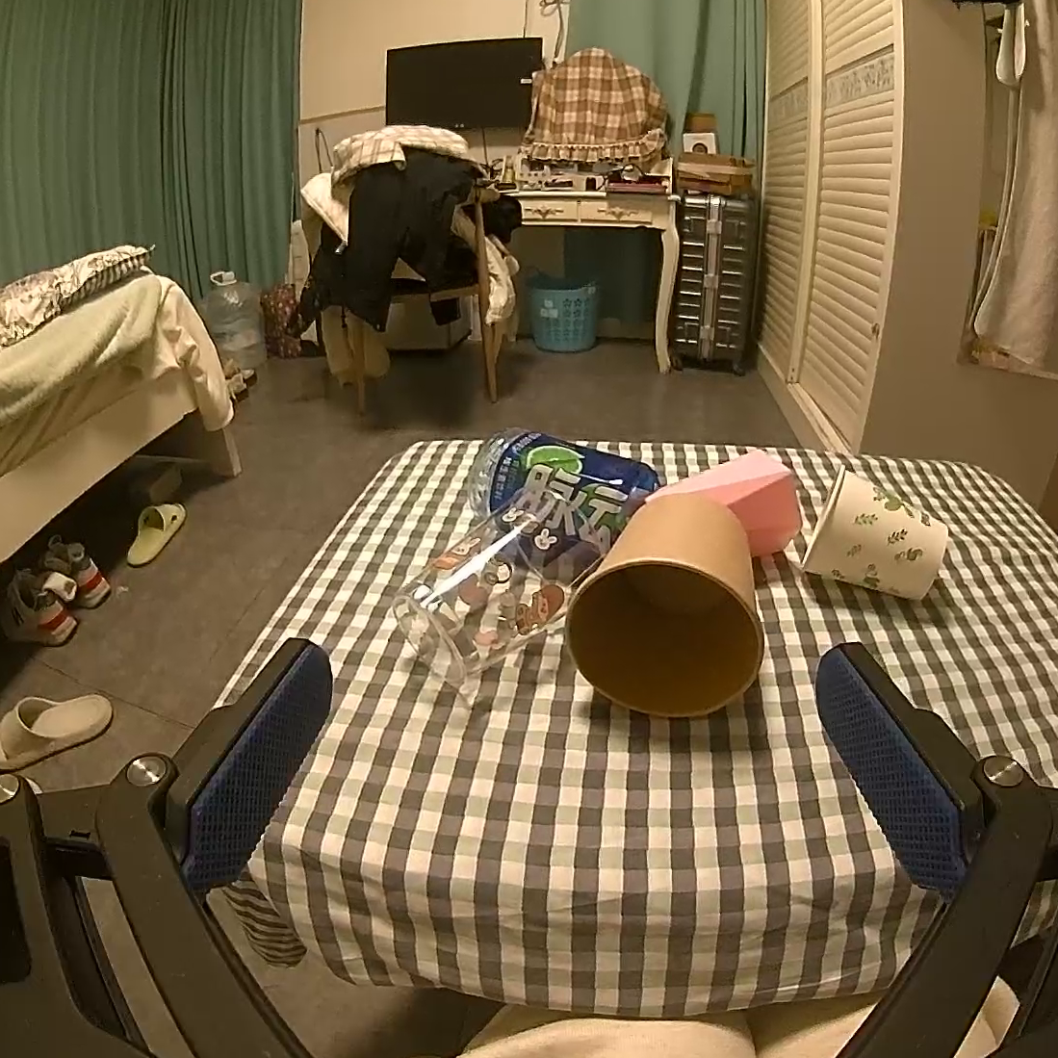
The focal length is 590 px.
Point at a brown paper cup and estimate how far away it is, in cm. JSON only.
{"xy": [667, 617], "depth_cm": 31.2}
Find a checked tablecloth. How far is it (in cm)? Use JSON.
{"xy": [595, 829], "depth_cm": 20.6}
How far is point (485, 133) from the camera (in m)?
2.308
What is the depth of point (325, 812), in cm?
20.5
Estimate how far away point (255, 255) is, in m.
2.762
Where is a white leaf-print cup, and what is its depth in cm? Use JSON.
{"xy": [873, 535], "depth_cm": 30.8}
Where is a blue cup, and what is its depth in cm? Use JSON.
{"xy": [561, 487], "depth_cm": 34.4}
